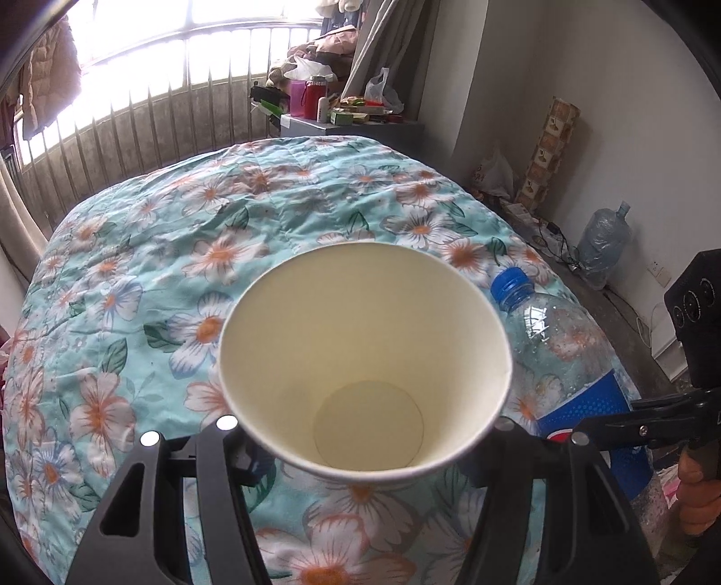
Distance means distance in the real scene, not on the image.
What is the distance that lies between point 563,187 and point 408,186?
5.056 ft

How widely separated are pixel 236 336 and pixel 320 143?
0.390 meters

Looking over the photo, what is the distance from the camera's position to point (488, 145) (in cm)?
122.4

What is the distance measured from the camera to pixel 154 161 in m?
1.381

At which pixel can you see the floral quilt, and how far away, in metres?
(158, 279), 0.178 metres

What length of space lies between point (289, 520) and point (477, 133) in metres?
1.538

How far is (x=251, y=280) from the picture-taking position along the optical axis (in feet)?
0.625

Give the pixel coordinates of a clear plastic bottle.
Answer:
(572, 360)

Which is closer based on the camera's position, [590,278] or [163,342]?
[163,342]

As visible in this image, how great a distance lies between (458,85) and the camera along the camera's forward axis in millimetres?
924

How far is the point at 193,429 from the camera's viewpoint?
0.382 feet

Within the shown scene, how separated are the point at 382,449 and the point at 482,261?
0.617 ft

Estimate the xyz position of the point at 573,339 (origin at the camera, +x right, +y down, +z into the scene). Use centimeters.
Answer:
(18.5, 3.2, 18.9)

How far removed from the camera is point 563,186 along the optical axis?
1.195 metres

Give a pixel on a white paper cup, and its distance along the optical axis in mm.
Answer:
(365, 360), 121 mm

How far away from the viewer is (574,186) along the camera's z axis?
1134 millimetres

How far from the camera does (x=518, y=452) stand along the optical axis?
0.203 feet

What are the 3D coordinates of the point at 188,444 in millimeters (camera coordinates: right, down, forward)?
(-55, 45, 67)

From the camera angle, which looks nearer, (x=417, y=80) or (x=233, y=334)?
(x=233, y=334)

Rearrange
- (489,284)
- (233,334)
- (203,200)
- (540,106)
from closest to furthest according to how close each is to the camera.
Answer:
1. (233,334)
2. (489,284)
3. (203,200)
4. (540,106)
